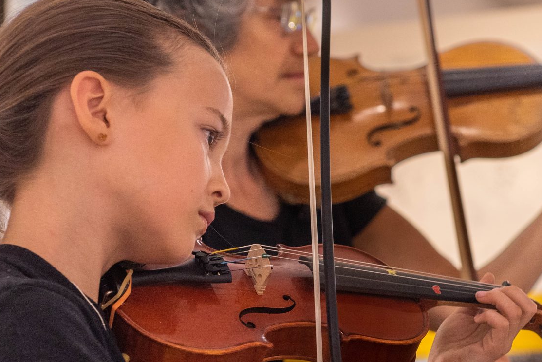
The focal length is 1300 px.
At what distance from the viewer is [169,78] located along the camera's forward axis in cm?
114

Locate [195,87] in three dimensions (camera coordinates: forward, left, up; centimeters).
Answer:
(115, 7, 8)

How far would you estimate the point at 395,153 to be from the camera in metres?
1.92

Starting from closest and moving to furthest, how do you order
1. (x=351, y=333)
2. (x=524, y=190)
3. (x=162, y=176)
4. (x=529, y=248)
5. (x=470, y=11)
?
(x=162, y=176) → (x=351, y=333) → (x=529, y=248) → (x=524, y=190) → (x=470, y=11)

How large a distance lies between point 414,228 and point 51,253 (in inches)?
31.8

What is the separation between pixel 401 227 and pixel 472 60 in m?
0.47

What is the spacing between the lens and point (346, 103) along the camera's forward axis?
1.98 m

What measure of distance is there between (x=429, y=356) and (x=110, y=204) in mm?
451

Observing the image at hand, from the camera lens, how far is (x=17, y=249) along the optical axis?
1039 mm

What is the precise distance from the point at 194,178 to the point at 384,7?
447cm

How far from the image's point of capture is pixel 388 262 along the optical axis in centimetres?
180

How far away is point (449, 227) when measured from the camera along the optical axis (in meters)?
4.50

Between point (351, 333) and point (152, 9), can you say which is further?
point (351, 333)

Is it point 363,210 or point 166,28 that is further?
point 363,210

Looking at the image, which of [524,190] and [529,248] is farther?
[524,190]

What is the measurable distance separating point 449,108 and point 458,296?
0.66 metres

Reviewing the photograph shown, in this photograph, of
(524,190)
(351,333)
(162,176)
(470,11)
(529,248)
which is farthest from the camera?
(470,11)

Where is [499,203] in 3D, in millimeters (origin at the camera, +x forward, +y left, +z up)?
(4427, -780, -78)

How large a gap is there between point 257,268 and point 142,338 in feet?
0.77

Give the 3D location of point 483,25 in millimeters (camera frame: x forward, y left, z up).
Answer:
(4546, -741, 543)

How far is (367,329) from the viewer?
4.77 feet

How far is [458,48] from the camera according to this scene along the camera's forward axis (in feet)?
7.21

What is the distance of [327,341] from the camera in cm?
143
